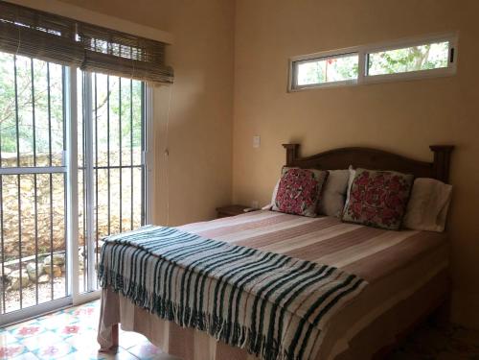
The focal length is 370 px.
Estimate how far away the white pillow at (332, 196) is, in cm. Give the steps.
Edge pixels: (339, 169), (329, 216)
True span ≈ 36.5 cm
Apparent span = sqrt((339 - 329)^2 + (216 - 169)^2) = 48 px
Distance = focal length * true span / apparent span = 370 * 36.5 / 48 = 281.4 cm
